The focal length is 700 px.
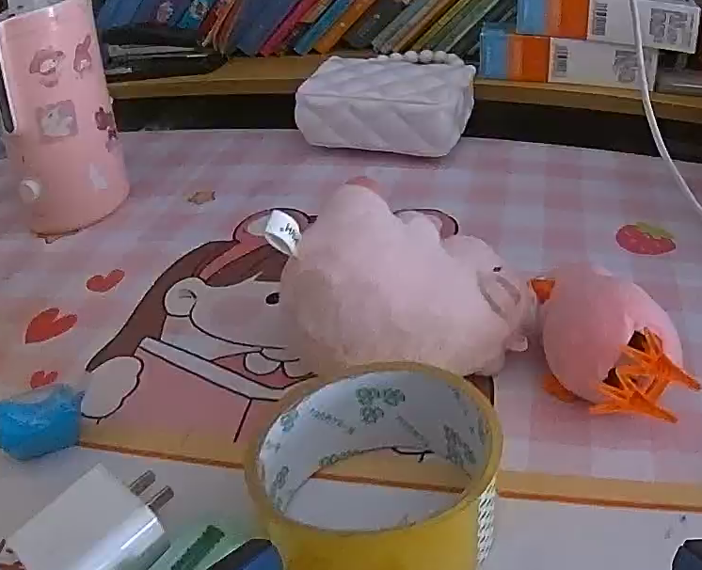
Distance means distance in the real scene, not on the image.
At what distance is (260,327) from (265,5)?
402 millimetres

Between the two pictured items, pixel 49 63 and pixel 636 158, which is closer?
pixel 49 63

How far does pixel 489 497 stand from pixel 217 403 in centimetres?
14.6

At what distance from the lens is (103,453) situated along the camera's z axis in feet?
0.978

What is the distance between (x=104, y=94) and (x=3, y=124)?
76mm

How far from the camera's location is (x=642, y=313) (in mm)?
269

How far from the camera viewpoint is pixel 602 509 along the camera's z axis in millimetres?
246

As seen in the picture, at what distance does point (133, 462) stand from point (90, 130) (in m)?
0.266

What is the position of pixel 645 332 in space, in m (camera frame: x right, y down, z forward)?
(0.119, 0.018, 0.268)

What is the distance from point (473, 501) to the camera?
0.208 metres

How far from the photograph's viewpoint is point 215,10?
25.70 inches

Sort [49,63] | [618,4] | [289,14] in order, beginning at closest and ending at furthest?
[49,63], [618,4], [289,14]

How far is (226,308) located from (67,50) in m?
0.217

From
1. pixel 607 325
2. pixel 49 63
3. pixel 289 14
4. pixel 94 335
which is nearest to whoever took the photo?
pixel 607 325

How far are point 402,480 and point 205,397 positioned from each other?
107 mm

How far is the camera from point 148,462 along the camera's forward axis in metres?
0.292

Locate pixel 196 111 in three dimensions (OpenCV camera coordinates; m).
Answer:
(-0.152, -0.168, 0.655)

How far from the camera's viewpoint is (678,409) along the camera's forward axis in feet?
0.937

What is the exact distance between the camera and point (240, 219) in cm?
47.0

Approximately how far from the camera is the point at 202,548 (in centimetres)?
23.3

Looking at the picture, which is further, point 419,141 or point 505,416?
point 419,141

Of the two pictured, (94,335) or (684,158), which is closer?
(94,335)

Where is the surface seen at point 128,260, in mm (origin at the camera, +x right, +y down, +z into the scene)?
(-144, -19, 440)
